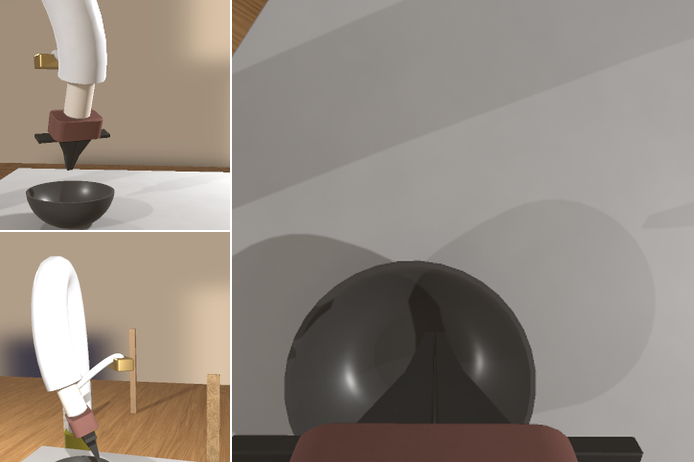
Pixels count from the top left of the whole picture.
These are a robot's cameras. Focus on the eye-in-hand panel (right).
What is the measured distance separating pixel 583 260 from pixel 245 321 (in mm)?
232

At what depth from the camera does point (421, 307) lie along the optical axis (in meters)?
0.24

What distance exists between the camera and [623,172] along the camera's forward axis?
255 mm

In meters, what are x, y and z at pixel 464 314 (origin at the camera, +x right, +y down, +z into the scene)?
(0.001, 0.055, 0.233)

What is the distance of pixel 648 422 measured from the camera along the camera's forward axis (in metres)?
0.26

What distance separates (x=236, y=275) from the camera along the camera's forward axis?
22.7cm

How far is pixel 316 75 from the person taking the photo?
0.755 ft

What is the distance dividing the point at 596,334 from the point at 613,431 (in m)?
0.07

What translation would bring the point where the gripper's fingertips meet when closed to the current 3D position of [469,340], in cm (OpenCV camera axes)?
(1.7, 2.3, 7.2)

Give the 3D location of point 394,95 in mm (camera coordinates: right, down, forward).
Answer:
(-47, -90, 236)

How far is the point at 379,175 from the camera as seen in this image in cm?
23.6

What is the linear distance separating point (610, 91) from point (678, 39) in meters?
0.06

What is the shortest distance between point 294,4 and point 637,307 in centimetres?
31.0

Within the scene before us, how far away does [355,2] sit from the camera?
232mm

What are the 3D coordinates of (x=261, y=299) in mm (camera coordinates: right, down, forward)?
(-134, 45, 229)

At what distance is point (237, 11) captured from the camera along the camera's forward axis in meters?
0.90

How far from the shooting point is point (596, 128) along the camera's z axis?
252mm

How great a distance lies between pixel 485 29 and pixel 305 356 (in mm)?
236

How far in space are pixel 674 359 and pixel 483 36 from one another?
10.19 inches
